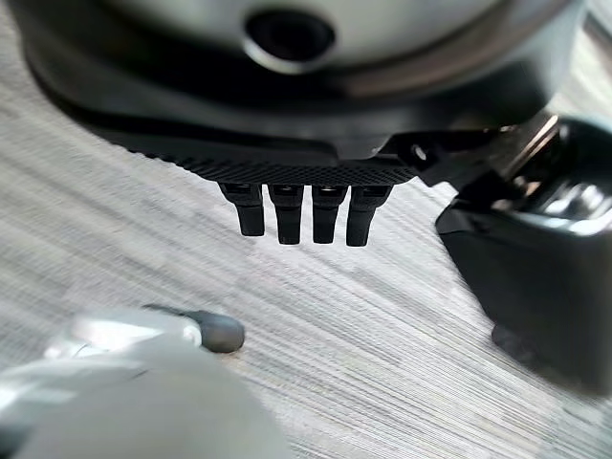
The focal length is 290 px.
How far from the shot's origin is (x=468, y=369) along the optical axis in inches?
27.73

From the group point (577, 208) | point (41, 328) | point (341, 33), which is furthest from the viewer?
point (41, 328)

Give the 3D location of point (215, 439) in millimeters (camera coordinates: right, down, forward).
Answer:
(-83, 157, 230)

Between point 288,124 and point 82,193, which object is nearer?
point 288,124

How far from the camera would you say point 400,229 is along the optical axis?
673 mm

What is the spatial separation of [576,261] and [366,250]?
0.561m

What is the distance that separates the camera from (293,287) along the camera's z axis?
58.9 cm

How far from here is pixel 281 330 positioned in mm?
576

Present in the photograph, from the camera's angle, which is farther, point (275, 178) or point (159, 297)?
point (159, 297)

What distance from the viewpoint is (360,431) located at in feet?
2.002

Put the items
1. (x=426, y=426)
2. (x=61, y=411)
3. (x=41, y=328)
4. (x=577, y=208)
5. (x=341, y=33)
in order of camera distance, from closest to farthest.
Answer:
(x=341, y=33) < (x=577, y=208) < (x=61, y=411) < (x=41, y=328) < (x=426, y=426)

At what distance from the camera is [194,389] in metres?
0.260

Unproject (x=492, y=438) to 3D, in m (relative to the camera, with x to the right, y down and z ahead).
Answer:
(0.426, 0.486, 0.712)

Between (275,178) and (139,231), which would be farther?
(139,231)

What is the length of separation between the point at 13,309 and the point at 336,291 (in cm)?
54.5

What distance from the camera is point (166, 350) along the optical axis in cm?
31.7

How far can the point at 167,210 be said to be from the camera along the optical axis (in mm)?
533

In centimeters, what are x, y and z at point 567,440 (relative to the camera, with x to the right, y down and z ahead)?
(67.4, 54.3, 77.6)

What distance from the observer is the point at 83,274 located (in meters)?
0.490

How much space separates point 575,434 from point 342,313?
778 millimetres

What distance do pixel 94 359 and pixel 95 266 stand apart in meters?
0.309

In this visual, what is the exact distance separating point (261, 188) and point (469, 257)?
9.2cm

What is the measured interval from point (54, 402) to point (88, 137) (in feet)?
1.614
